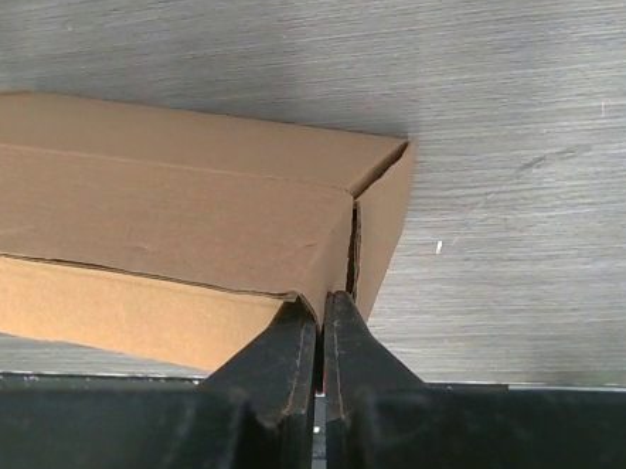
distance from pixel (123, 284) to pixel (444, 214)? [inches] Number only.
9.6
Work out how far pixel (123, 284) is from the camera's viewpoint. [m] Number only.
0.145
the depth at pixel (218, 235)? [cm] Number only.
15.9
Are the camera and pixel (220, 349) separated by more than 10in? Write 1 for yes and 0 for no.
0
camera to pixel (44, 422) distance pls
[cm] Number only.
3.4
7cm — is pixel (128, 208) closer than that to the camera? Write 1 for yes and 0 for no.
0
